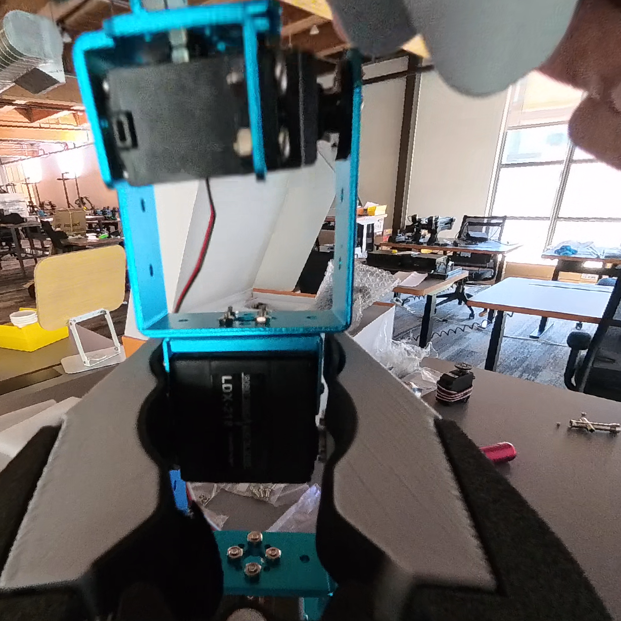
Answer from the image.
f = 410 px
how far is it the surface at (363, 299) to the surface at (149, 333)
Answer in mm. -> approximately 583 millimeters
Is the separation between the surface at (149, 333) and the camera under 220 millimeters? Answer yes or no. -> yes
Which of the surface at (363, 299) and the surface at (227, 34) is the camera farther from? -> the surface at (363, 299)
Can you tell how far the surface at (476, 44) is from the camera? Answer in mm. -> approximately 75 millimeters
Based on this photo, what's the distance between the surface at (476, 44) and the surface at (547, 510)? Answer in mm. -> approximately 410 millimeters
